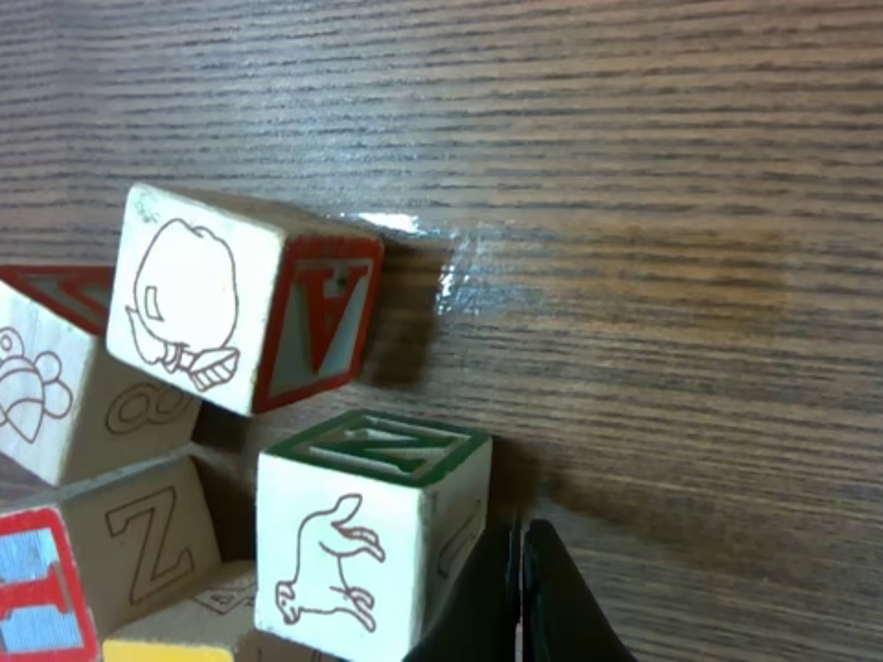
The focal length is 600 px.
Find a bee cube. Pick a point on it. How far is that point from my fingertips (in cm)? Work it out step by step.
Where the fingertips would meet: at (519, 548), depth ≈ 9.5 cm
Bee cube: at (78, 414), depth ≈ 10.1 cm
Forward = object depth − fingertip depth = 10.1 − 9.5 = 0.6 cm
Right of the fingertips ≈ -7.6 cm
Down from the fingertips ≈ -2.0 cm
Straight-line distance = √(forward² + right² + down²) = √(0.6² + (-7.6)² + (-2.0)²) = 7.9 cm
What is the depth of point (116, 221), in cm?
13.2
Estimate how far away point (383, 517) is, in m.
0.086
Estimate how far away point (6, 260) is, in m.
0.143
